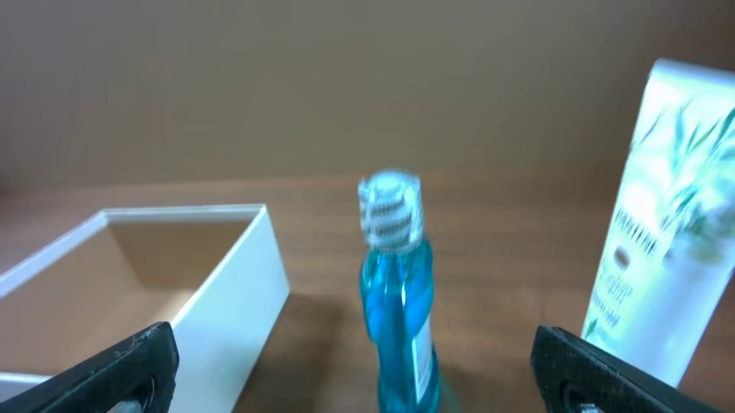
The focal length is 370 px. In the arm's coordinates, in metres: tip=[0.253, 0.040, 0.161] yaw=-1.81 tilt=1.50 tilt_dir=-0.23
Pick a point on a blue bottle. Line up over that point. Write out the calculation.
Blue bottle: at (396, 275)
Spot straight below the gripper: below the picture
Offset right in the picture ≈ 0.010 m
Offset up in the picture ≈ 0.076 m
Picture right, in the arm's axes = (cos(yaw), sin(yaw)) = (cos(-1.81), sin(-1.81)) = (-0.237, -0.972)
Picture up, in the arm's axes = (-sin(yaw), cos(yaw)) = (0.972, -0.237)
Move = offset right * picture right + offset up * picture up = 0.010 * (-0.237, -0.972) + 0.076 * (0.972, -0.237) = (0.072, -0.028) m
Target = tip + move = (0.253, 0.040) + (0.072, -0.028) = (0.325, 0.012) m
Length of the move = sqrt(0.072^2 + (-0.028)^2) = 0.077 m
Lined up to begin with (within 0.02 m)? 0.077 >= 0.02, so no
